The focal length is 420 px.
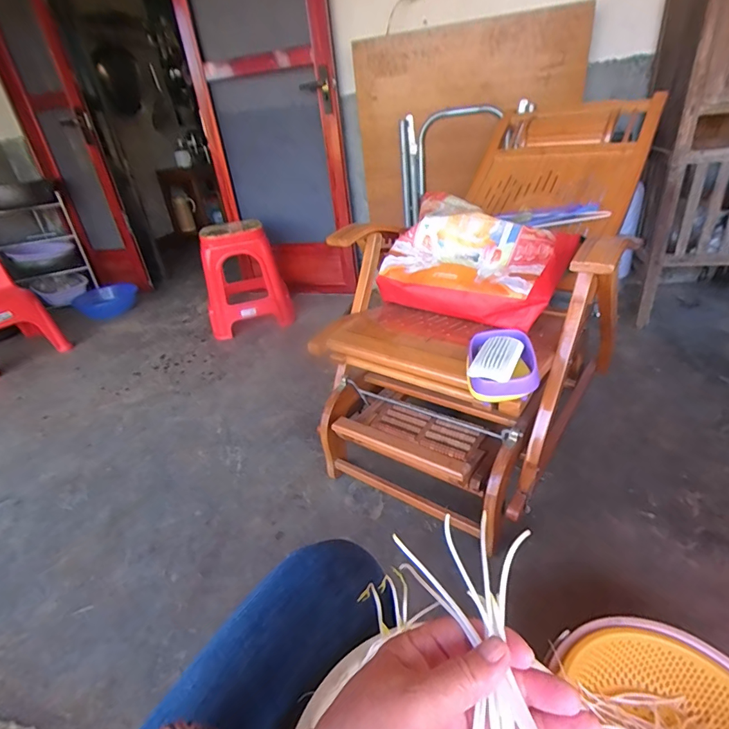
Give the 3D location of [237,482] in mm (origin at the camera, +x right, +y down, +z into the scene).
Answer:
(-359, 333, 1190)

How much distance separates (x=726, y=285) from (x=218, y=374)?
225.2 centimetres

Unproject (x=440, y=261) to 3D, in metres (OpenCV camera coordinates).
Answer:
(0.190, -0.256, 1.052)

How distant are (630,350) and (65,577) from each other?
1879mm

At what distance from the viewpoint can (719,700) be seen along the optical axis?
543 mm

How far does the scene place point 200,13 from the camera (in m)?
1.650

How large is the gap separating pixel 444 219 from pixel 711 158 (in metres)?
1.002

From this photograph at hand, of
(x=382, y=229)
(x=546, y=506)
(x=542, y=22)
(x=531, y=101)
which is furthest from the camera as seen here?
(x=531, y=101)

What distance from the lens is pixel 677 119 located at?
4.410 feet

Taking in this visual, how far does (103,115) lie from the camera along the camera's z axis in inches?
84.52

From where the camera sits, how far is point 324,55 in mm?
1656

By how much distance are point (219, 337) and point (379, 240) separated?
134.0 cm

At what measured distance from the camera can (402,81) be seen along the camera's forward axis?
1.665m

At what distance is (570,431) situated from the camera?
116.8 centimetres

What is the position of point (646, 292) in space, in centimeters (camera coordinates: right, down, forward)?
(106.3, -27.3, 158.9)

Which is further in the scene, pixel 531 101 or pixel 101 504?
pixel 531 101

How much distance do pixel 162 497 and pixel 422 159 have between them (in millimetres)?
1636

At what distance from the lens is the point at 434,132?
176.2 centimetres

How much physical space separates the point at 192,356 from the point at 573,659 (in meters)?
1.893

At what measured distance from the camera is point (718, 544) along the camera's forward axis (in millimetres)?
878

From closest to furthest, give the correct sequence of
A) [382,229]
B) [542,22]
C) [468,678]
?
[468,678]
[382,229]
[542,22]

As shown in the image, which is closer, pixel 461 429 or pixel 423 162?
pixel 461 429

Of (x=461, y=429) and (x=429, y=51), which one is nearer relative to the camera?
(x=461, y=429)
